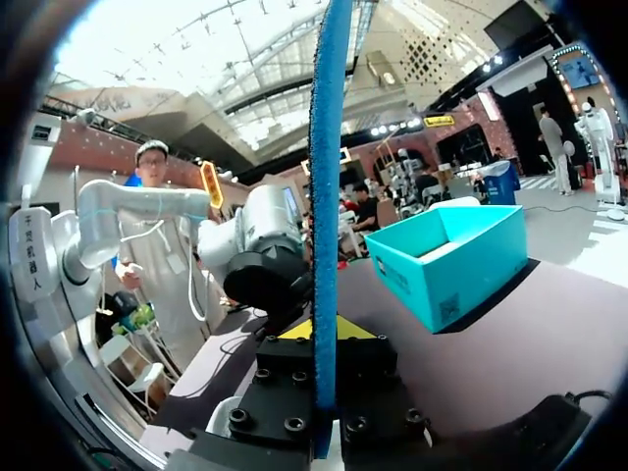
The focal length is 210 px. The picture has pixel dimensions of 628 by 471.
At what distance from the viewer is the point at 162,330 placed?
662 mm

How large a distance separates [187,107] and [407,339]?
5827 mm

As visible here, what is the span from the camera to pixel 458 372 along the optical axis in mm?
203

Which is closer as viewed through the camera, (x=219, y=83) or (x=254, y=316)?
(x=254, y=316)

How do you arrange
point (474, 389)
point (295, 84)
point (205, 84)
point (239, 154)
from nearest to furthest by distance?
1. point (474, 389)
2. point (205, 84)
3. point (295, 84)
4. point (239, 154)

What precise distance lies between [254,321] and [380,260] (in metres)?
0.474

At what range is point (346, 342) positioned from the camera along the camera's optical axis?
80 millimetres

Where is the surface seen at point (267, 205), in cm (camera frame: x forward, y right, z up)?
(35.1, -10.7, 6.3)

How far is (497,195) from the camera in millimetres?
2119

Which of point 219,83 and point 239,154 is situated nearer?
point 219,83

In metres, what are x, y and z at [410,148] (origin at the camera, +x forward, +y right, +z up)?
(6.017, 2.762, 3.095)

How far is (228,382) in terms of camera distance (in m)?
0.347

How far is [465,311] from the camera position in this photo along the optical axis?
300 millimetres

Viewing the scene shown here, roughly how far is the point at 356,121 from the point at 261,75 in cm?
361.9

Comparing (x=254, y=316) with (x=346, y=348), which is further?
(x=254, y=316)

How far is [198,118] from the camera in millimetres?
3915

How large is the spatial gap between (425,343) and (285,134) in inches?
293.73

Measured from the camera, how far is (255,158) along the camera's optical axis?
22.063ft

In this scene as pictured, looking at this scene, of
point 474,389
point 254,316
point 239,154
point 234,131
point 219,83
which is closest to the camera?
point 474,389

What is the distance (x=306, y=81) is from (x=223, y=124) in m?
2.721

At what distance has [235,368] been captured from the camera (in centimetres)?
40.0

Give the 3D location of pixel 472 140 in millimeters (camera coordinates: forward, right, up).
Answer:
(4594, 4394, 3059)

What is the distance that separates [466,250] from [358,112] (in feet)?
23.510
